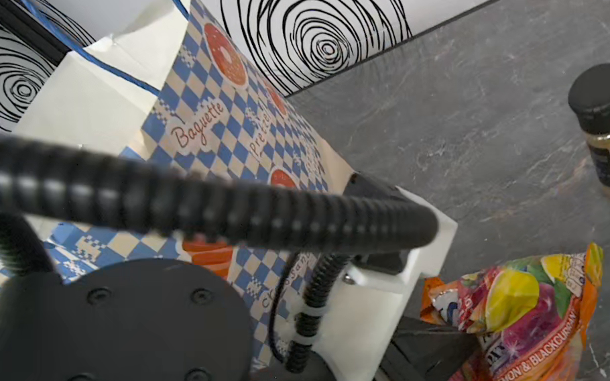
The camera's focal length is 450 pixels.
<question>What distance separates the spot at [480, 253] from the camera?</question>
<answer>39.2cm</answer>
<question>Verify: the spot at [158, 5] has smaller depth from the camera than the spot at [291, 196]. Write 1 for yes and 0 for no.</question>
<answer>0</answer>
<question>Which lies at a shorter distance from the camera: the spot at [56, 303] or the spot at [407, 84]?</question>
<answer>The spot at [56, 303]</answer>
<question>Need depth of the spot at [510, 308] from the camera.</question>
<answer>23.5cm</answer>
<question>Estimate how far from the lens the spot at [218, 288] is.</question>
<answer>14.8cm</answer>
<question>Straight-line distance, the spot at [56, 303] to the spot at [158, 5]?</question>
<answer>35.6cm</answer>
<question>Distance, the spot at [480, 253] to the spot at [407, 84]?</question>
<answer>29.7cm</answer>
